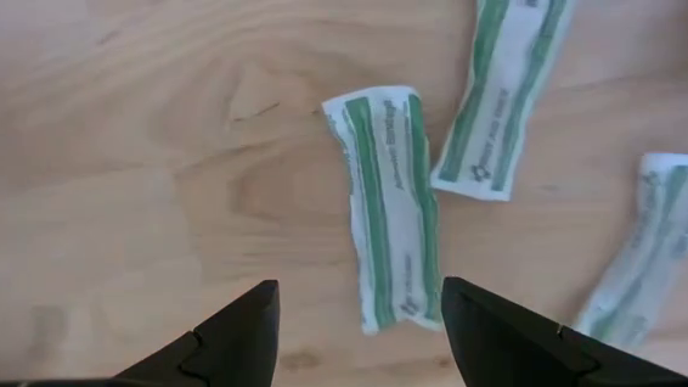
If the gripper were directly over the green-and-white strip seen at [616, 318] but should be over the green-printed bandage packet seen at [373, 116], which way should it shift to correct the error, right or left?
(A) left
(B) right
Answer:
(A) left
After the green-and-white strip and the green-printed bandage packet seen at [373, 116] trade places, the green-printed bandage packet seen at [373, 116] ends up on which side of where it started in the image, left or right?
(A) left
(B) right
Answer:
(B) right
